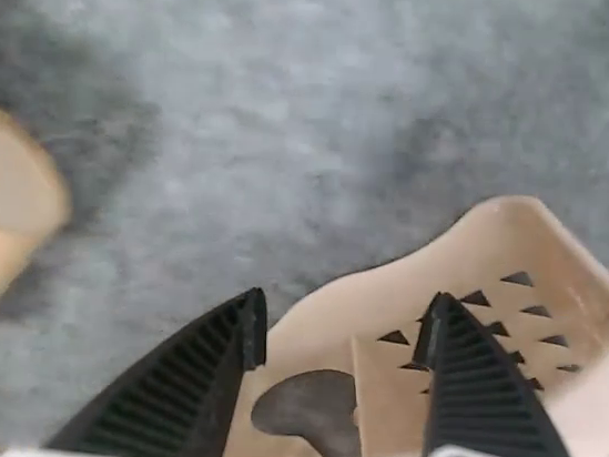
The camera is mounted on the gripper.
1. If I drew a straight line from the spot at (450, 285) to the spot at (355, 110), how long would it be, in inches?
2.7 in
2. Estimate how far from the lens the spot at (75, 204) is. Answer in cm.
16.7 cm
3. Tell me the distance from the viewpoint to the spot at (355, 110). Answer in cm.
15.0 cm
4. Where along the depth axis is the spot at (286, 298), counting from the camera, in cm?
18.0 cm
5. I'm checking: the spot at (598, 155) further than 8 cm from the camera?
yes
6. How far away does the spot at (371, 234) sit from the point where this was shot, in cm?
16.8 cm
